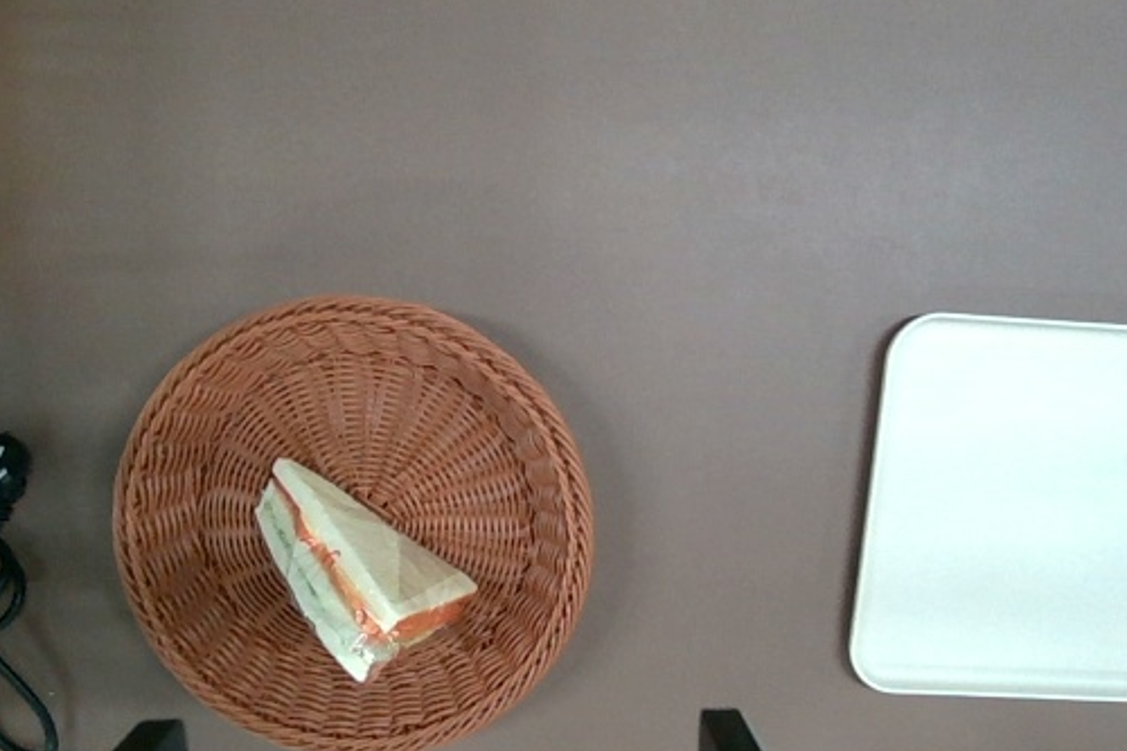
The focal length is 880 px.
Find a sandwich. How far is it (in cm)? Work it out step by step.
Pixel: (364, 569)
Edges: (308, 625), (380, 518)
Span in pixels = √((380 − 308)² + (625 − 518)²) = 129 px
True span ≈ 7.8 cm
Depth = focal length × true span / span in pixels = 880 × 7.8 / 129 = 53.2 cm
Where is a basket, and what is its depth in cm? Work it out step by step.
Pixel: (215, 445)
Edges: (113, 527), (591, 527)
Span in pixels = 591 − 113 = 478 px
True span ≈ 28.9 cm
Depth = focal length × true span / span in pixels = 880 × 28.9 / 478 = 53.2 cm
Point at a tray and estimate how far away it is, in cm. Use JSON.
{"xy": [1074, 513], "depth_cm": 60.0}
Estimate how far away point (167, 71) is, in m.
0.537
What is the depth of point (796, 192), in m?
0.560
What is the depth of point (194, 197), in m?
0.550
